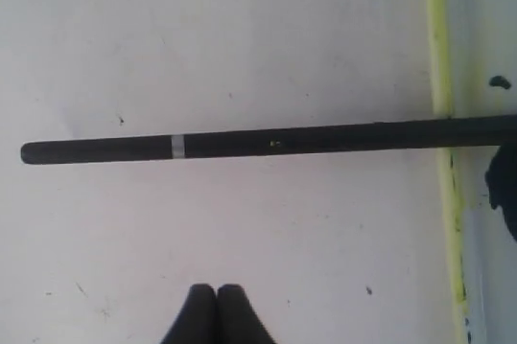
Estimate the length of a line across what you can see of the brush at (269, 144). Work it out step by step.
True span ≈ 1.0 cm
Edge pixels: (268, 129), (270, 155)
Span in the image = √((270 − 268)² + (155 − 129)²) = 26 px
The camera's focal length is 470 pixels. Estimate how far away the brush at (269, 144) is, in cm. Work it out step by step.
Depth = focal length × true span ÷ span in the image = 470 × 1.0 ÷ 26 = 18.1 cm
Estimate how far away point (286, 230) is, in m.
0.226
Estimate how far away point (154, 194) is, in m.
0.214
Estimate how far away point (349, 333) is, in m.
0.246
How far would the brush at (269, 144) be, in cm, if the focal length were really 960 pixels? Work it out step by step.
Depth = focal length × true span ÷ span in the image = 960 × 1.0 ÷ 26 = 36.9 cm
